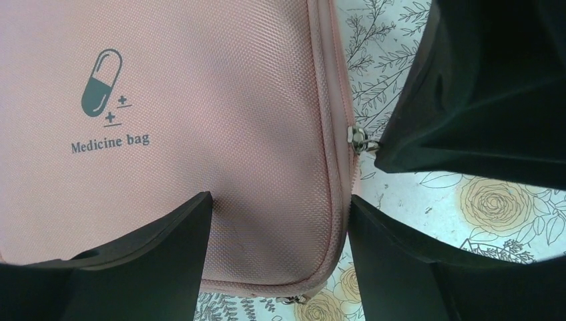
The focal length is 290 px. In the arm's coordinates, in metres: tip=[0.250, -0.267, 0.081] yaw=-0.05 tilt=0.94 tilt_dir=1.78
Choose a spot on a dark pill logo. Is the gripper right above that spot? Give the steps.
Dark pill logo: pixel (103, 78)
Spot straight below the gripper: (280, 199)
Gap right in the image: about -0.095 m
Gap up in the image: about 0.065 m
Image right, in the arm's axes = (cos(yaw), sin(yaw)) = (cos(-0.05), sin(-0.05)) = (0.999, -0.050)
Image up, in the arm's axes = (-sin(yaw), cos(yaw)) = (0.050, 0.999)
Move = gap right * image right + gap up * image up = -0.095 * (0.999, -0.050) + 0.065 * (0.050, 0.999) = (-0.092, 0.070) m
Target = tip + move = (0.250, -0.267) + (-0.092, 0.070) = (0.158, -0.197) m
Length of the move = sqrt((-0.092)^2 + 0.070^2) = 0.116 m
Lined up (within 0.02 m)? 0.116 >= 0.02, so no
